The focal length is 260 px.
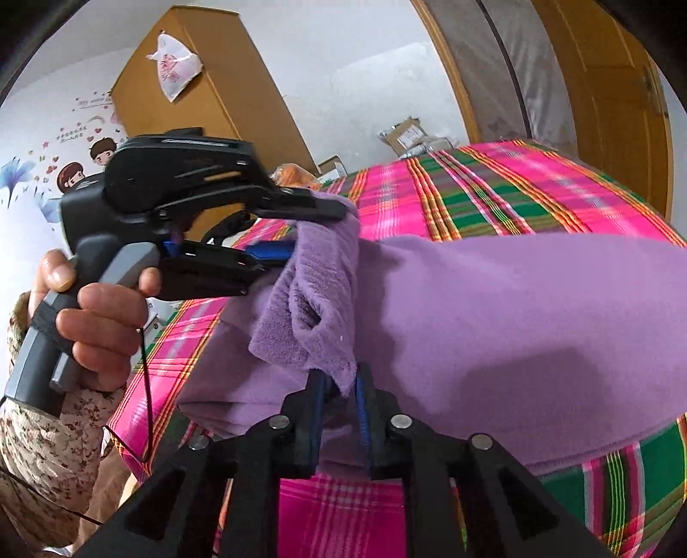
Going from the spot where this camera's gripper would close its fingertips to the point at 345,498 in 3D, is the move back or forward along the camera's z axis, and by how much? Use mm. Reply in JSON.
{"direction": "back", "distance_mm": 26}

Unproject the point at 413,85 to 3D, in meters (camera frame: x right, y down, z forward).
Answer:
(0.387, -1.142, 1.006)

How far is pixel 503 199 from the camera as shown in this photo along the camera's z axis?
26.1 cm

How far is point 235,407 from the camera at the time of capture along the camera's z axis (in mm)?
160

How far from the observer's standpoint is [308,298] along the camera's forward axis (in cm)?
13.0

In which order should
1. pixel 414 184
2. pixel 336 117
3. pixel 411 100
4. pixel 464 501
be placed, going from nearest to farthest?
1. pixel 464 501
2. pixel 414 184
3. pixel 411 100
4. pixel 336 117

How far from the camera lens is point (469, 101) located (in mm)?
965

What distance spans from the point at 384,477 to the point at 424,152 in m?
1.329

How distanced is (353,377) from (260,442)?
5.7 cm

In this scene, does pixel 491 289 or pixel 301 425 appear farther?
pixel 491 289

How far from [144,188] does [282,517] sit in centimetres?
18.8

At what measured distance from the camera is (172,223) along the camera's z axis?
0.119m

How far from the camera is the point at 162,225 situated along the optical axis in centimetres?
11.6

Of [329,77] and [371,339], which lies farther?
[329,77]

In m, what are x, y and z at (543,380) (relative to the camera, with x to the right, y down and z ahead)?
(0.099, 0.039, 0.096)

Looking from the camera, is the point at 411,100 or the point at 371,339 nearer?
the point at 371,339

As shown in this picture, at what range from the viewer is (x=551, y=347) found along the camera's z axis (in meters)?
0.105

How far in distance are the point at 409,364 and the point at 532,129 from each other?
74.40 inches

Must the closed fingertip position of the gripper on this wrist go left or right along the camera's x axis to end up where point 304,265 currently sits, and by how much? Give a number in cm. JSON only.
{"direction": "left", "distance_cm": 2.0}

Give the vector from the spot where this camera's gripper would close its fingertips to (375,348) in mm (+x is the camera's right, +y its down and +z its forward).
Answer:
(20, -8, 26)

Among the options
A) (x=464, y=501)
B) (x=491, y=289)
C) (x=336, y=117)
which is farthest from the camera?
(x=336, y=117)

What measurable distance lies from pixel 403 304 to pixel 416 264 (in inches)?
1.52

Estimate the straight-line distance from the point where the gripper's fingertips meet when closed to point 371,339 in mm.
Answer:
39

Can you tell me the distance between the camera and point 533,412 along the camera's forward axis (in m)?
0.089

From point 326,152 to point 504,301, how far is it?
1.607m

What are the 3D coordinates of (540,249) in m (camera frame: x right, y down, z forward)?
(0.150, -0.039, 0.153)

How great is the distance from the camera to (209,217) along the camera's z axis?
4.323 ft
